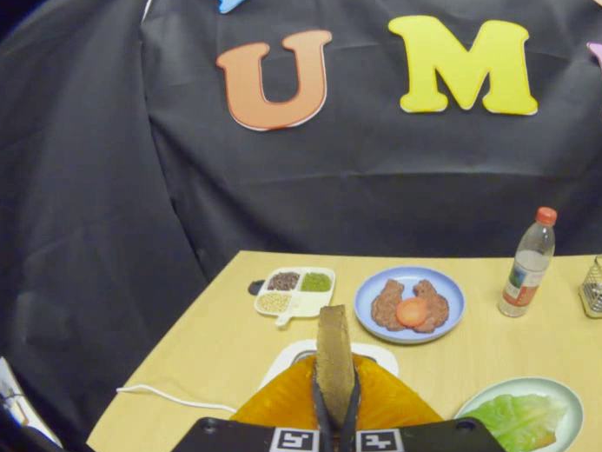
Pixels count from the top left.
The actual distance between the surface at (162, 409) and the surface at (314, 32) is close to 99.9 cm.
The surface at (138, 302) lies at a distance from the surface at (183, 300) of about 18.8 cm.
In camera coordinates, the surface at (168, 361) has a depth of 44.7 cm.
In camera coordinates, the surface at (164, 78) has a depth of 66.6 cm.
